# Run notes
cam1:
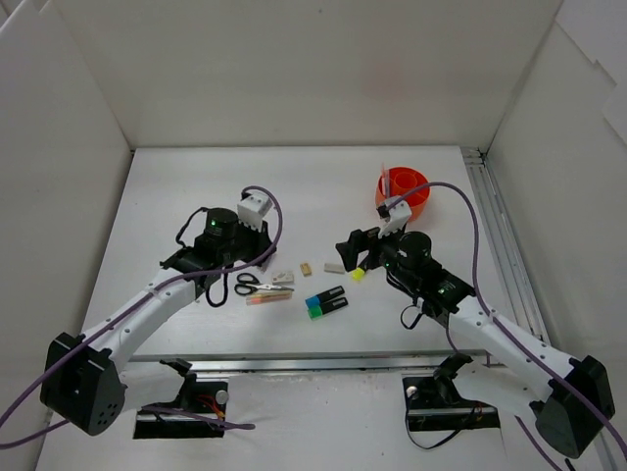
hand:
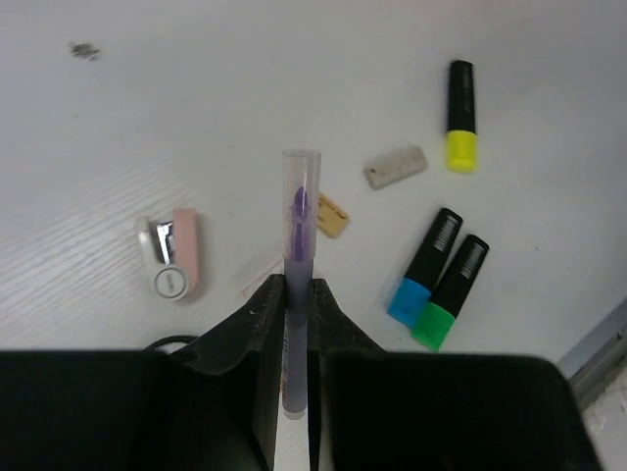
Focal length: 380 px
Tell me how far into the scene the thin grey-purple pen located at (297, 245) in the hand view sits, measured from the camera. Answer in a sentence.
That's 13.5 centimeters.
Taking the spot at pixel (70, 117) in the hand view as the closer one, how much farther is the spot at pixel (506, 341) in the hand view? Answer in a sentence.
I'd say 4.7 centimeters.
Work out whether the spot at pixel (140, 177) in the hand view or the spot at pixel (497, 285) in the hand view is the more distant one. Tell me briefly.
Farther: the spot at pixel (497, 285) in the hand view
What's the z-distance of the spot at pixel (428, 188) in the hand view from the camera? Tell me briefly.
33.9 centimeters, roughly.
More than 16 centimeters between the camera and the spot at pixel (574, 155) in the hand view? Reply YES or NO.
YES
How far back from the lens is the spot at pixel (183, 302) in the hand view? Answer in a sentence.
The depth is 28.6 centimeters.
